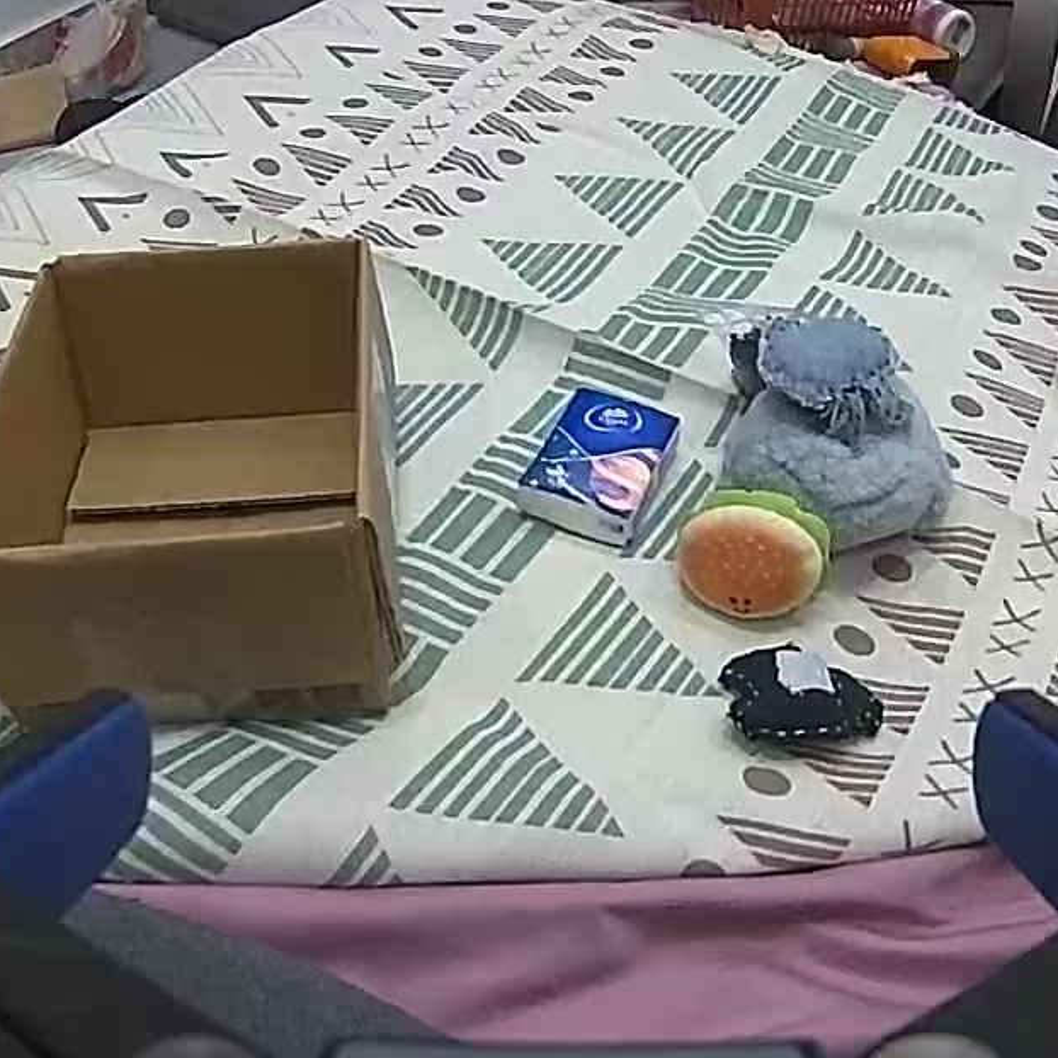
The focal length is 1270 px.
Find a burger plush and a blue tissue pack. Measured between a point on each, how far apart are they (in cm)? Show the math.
Burger plush: pixel (749, 558), depth ≈ 51.2 cm
Blue tissue pack: pixel (601, 468), depth ≈ 56.4 cm
Gap in the image plane ≈ 6.8 cm
Depth gap = 56.4 - 51.2 = 5.2 cm
Total distance = √(gap in the image plane² + depth gap²) = √(6.8² + 5.2²) = 8.6 cm
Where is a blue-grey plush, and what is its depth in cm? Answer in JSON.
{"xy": [830, 431], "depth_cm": 53.1}
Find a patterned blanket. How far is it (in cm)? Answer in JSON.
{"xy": [754, 184], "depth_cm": 81.1}
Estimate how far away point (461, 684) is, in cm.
49.2
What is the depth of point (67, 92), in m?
1.736
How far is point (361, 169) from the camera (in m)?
0.805
